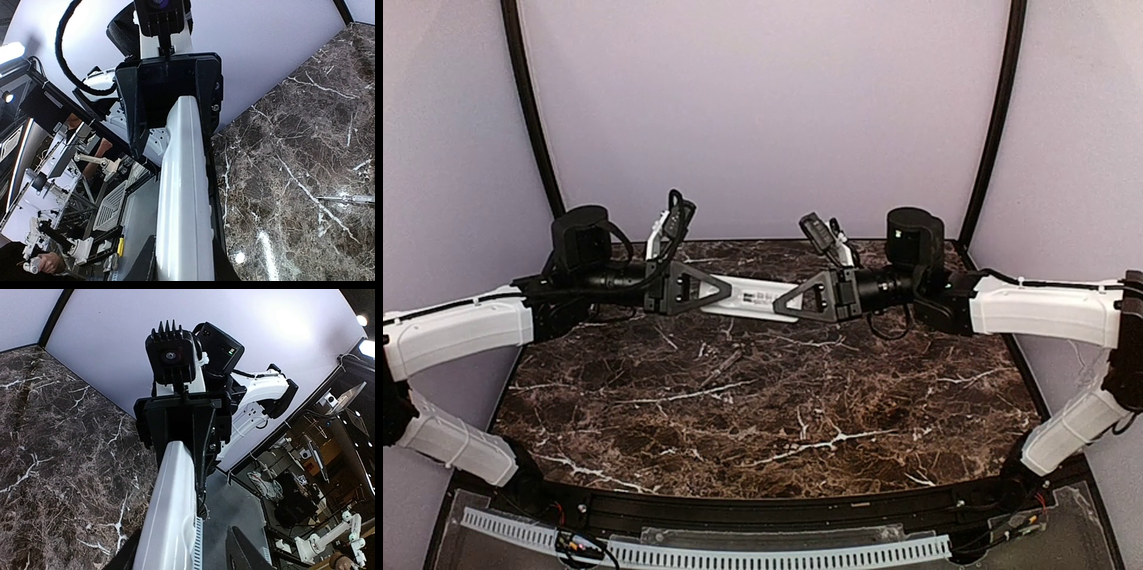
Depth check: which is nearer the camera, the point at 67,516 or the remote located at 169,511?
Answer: the remote located at 169,511
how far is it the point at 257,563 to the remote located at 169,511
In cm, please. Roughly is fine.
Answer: roughly 5cm
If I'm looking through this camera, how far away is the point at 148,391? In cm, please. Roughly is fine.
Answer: roughly 75cm
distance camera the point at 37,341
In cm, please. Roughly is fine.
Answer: roughly 63cm
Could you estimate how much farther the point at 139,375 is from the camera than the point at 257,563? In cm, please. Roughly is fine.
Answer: roughly 66cm
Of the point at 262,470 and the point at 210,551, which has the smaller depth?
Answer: the point at 210,551
